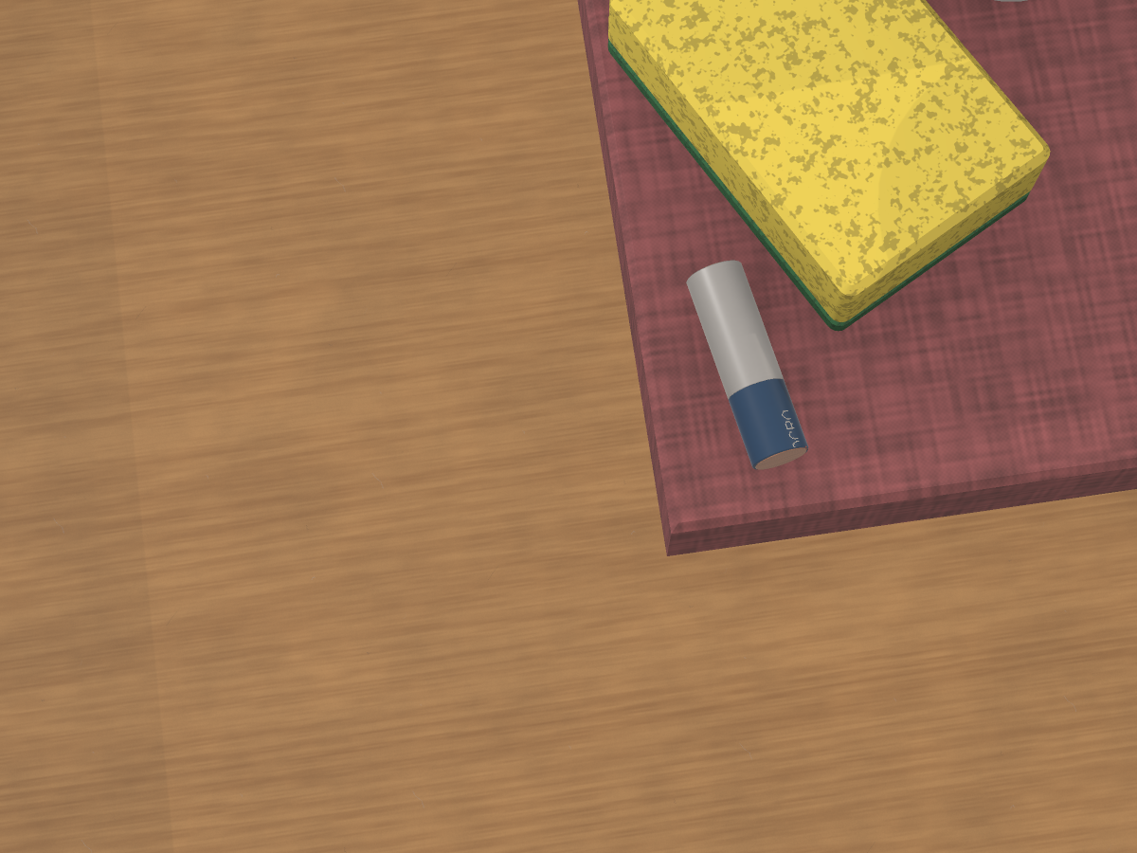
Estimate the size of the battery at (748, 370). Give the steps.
Actual size ≈ 5.1 cm
Opposite edges: (710, 265), (782, 463)
Apparent size = √((782 - 710)² + (463 - 265)²) = 211 px
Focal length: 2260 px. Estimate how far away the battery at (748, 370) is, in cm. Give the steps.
Depth = focal length × actual size / apparent size = 2260 × 5.1 / 211 = 54.6 cm
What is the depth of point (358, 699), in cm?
138.9
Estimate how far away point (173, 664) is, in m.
1.395
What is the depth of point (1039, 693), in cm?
139.0
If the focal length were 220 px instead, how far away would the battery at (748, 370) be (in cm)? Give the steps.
Depth = focal length × actual size / apparent size = 220 × 5.1 / 211 = 5.3 cm
